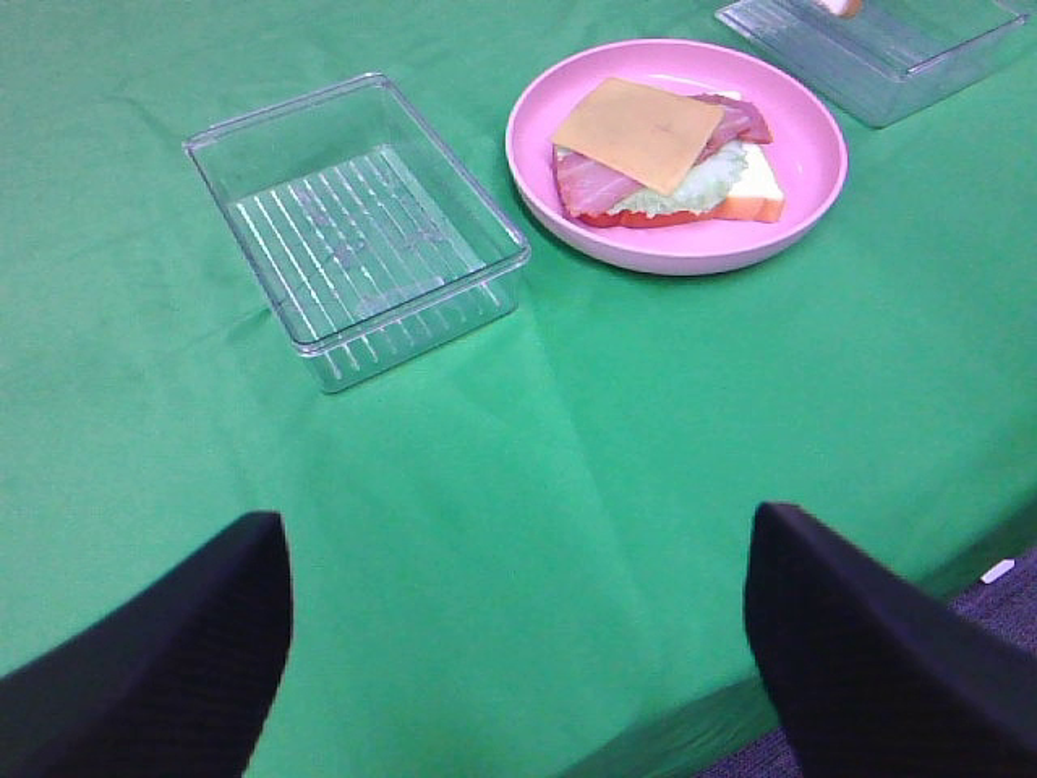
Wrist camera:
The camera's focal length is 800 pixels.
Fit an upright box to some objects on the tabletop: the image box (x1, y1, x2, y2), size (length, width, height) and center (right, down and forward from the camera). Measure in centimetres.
- clear plastic tray: [185, 73, 530, 392]; [19.1, 13.2, 5.0]; [-9.3, -9.8, 46.6] cm

